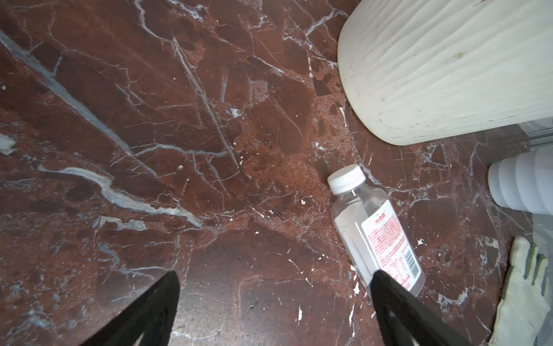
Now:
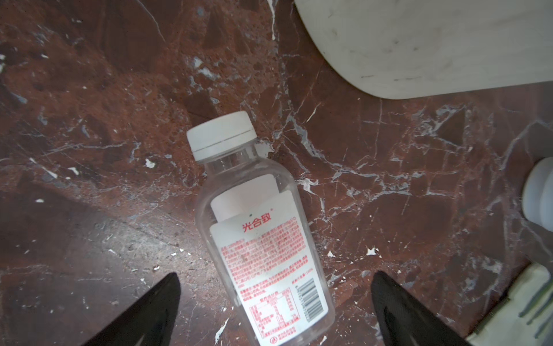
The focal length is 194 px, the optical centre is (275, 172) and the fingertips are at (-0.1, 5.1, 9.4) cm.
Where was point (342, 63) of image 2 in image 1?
[383, 133]
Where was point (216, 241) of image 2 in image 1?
[365, 232]
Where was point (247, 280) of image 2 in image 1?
[382, 252]
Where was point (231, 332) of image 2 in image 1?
[357, 314]
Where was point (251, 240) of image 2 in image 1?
[380, 229]
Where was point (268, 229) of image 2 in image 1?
[385, 221]
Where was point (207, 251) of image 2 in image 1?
[337, 253]
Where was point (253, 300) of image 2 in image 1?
[387, 266]
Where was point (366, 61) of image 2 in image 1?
[398, 131]
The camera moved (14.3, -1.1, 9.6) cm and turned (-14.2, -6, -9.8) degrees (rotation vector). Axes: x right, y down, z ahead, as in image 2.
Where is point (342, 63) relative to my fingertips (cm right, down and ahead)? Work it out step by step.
Same point in image 1: (383, 133)
Lens distortion: small
Corrected for the turn = (383, 133) rotated by (14.2, 6, 9.8) degrees = (432, 99)
Shift in x = 432 - 342 = 90 px
Pixels from centre = 432 - 275 = 157 px
Depth = (focal length · move right - pixels from centre · move ahead) / shift = (194 · 14.3 - 157 · 9.6) / 90 = (2774.2 - 1507.2) / 90 = 1267 / 90 = 14.1 cm
Right of the camera ≈ 4.8 cm
Down from the camera ≈ -7.4 cm
From the fingertips = (right, down, depth) - fingertips = (4.8, -7.4, 14.1) - (-0.1, 5.1, 9.4) = (4.9, -12.5, 4.7) cm
Between the fingers? no
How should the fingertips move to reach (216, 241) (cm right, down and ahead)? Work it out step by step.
Same point in image 1: (365, 232)
Lens distortion: small
Corrected for the turn = (365, 232) rotated by (14.2, 6, 9.8) degrees = (378, 200)
Shift in x = 378 - 216 = 162 px
Pixels from centre = 378 - 275 = 103 px
Depth = (focal length · move right - pixels from centre · move ahead) / shift = (194 · 14.3 - 103 · 9.6) / 162 = (2774.2 - 988.8) / 162 = 1785.4 / 162 = 11.0 cm
Right of the camera ≈ -3.4 cm
Down from the camera ≈ 3.7 cm
From the fingertips = (right, down, depth) - fingertips = (-3.4, 3.7, 11.0) - (-0.1, 5.1, 9.4) = (-3.3, -1.4, 1.6) cm
Between the fingers? no
